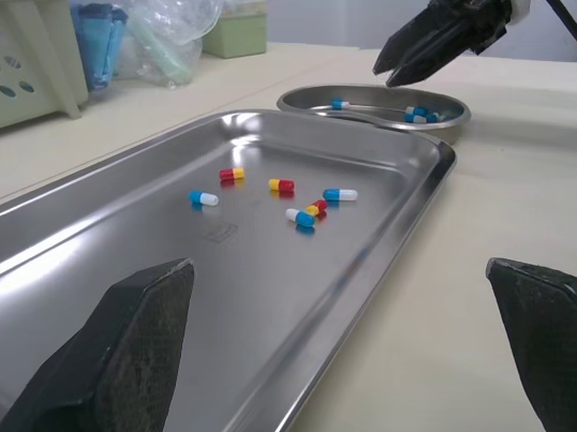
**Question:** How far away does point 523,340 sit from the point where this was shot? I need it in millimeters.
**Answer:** It's about 81 mm away.

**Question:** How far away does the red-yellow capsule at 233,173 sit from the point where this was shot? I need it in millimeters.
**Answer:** It's about 313 mm away.

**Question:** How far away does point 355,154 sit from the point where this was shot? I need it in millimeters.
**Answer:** It's about 331 mm away.

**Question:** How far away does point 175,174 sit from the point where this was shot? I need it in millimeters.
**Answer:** It's about 328 mm away.

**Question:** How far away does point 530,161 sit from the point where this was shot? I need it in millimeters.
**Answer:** It's about 313 mm away.

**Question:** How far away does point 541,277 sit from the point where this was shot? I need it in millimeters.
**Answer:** It's about 76 mm away.

